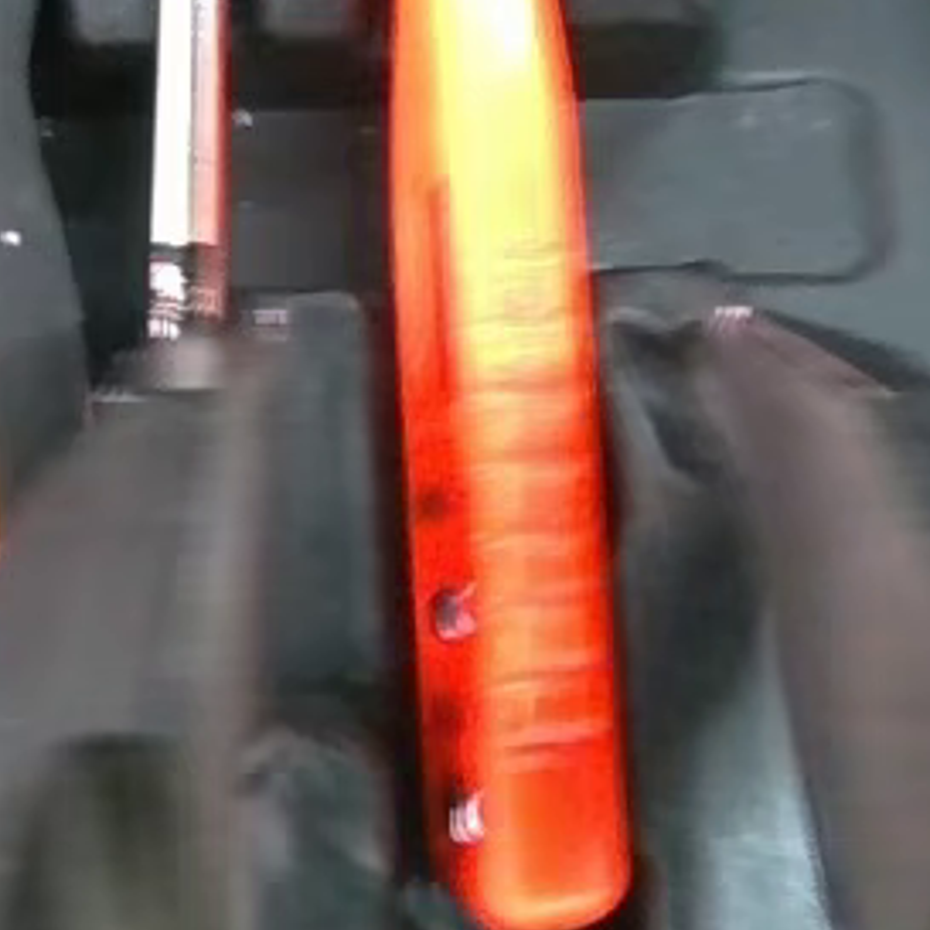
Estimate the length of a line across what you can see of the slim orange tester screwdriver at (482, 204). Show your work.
Real span ≈ 1.6 cm
Opposite edges: (386, 211), (583, 198)
Apparent span = √((583 - 386)² + (211 - 198)²) = 197 px
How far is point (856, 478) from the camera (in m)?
0.087
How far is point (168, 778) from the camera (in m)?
0.065
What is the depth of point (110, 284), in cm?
11.0
